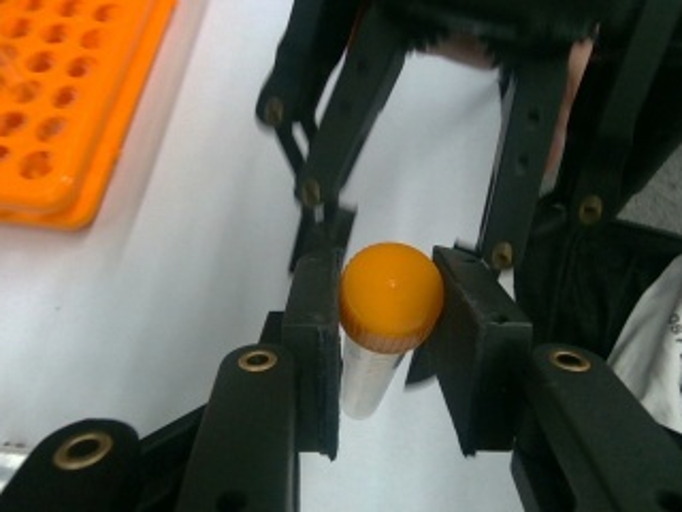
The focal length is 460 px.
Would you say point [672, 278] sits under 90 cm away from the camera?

yes

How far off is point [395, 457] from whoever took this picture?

Approximately 23.4 cm.

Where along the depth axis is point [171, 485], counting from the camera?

Point [171, 485] sits about 6.3 cm away.

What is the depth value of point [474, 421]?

The depth is 7.7 cm.

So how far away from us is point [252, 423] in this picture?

Roughly 5.9 cm from the viewpoint.

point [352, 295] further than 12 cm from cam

no

